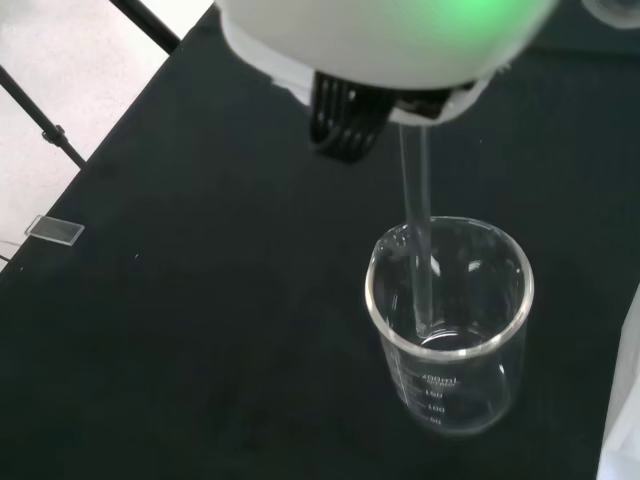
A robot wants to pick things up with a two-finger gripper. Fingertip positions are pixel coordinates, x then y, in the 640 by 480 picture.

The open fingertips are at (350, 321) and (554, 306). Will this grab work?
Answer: Yes

